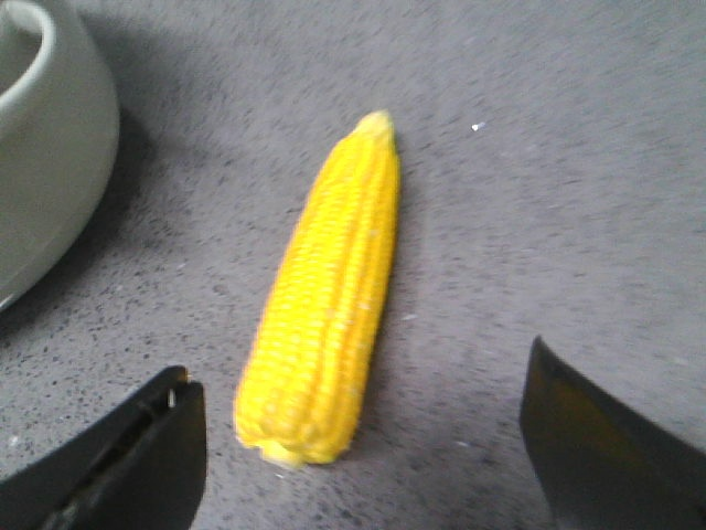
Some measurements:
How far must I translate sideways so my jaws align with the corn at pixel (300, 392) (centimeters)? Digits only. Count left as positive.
+2.2

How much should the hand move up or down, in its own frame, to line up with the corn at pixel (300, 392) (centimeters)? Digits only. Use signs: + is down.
+4.7

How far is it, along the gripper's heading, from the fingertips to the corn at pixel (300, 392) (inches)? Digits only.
2.8

